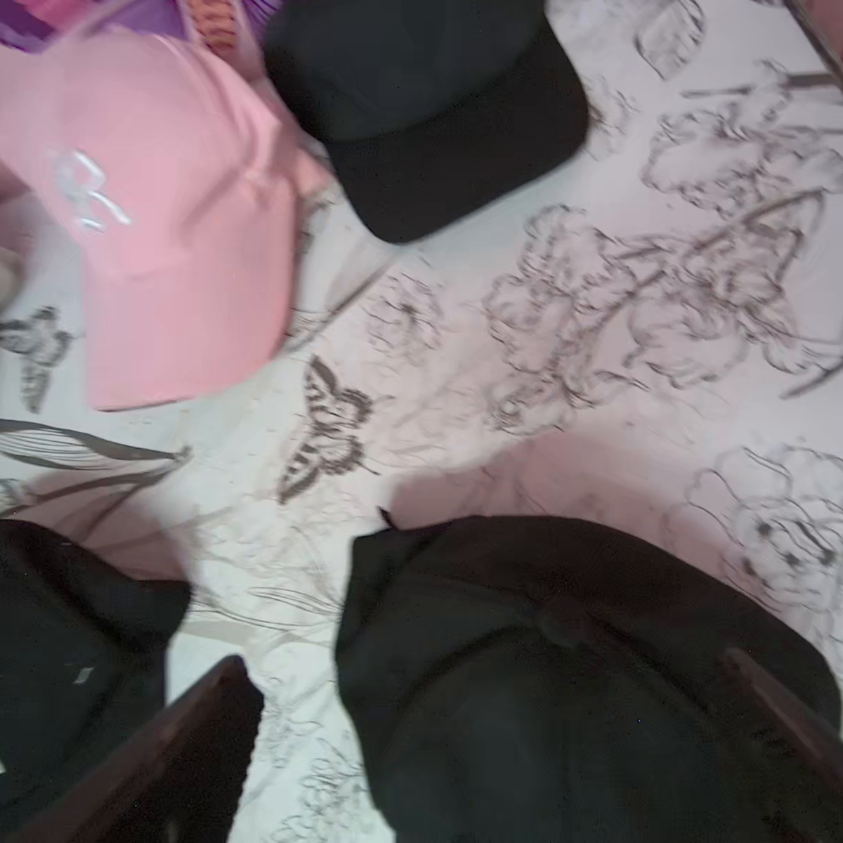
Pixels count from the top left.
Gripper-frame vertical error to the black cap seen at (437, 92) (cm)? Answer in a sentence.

In the tool frame, the up-or-down offset from the tool line to the black cap seen at (437, 92) is 12.5 cm up.

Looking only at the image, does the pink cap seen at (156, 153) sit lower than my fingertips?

No.

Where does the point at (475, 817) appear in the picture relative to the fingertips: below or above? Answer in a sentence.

The point at (475, 817) appears below the fingertips in the picture.

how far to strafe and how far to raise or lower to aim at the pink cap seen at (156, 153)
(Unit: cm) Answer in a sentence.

The end effector points straight at the pink cap seen at (156, 153) after shifting 18.3 cm left and 9.1 cm up.

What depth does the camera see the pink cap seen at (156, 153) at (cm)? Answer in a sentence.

From the viewpoint of this photo, the pink cap seen at (156, 153) is 26.4 cm away.

